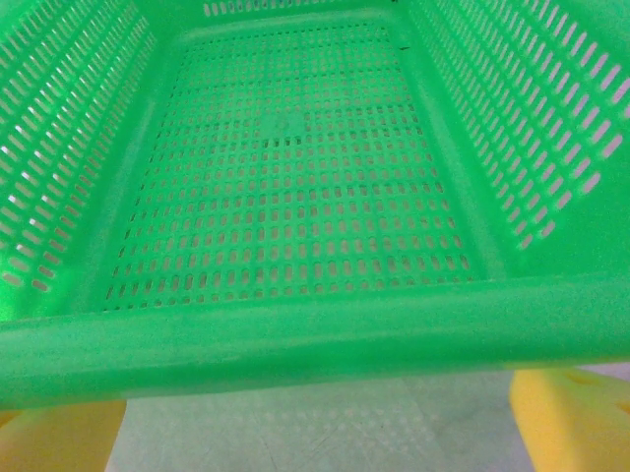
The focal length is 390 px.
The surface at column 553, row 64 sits 16.2 cm from the camera.
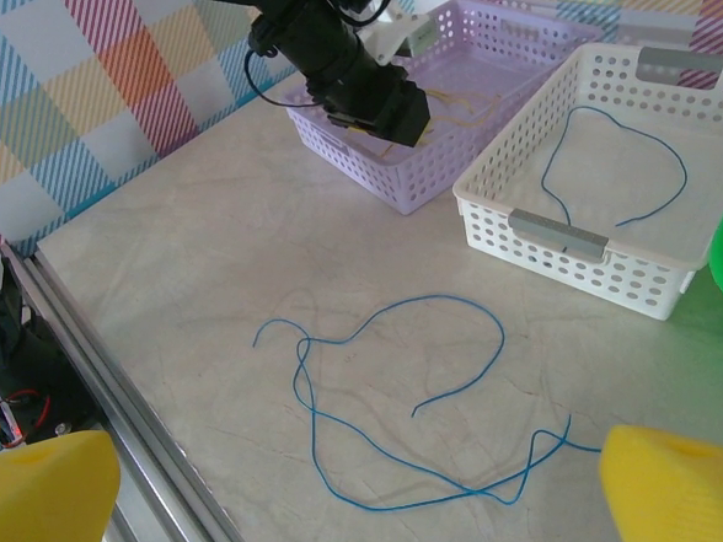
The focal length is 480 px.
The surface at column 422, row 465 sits 37.6 cm from the camera.
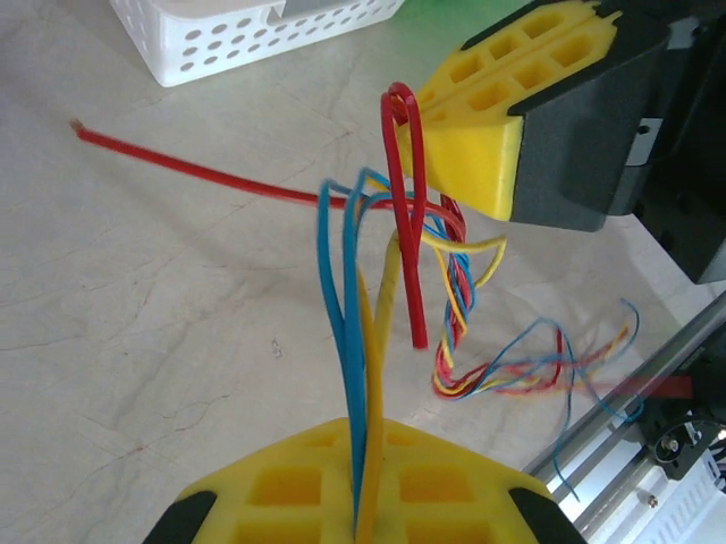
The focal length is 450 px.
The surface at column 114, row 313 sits 23.9 cm from the camera.
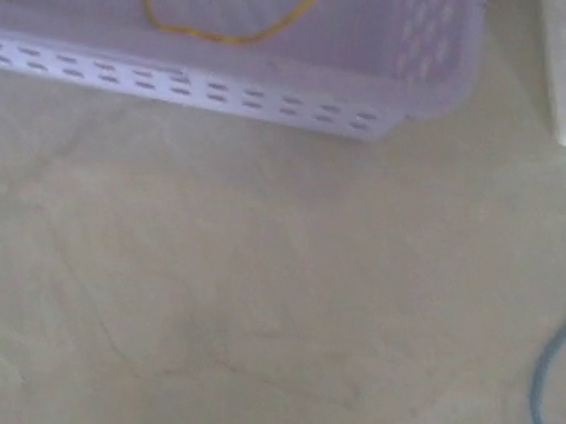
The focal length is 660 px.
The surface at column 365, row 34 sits 30.9 cm from the camera.
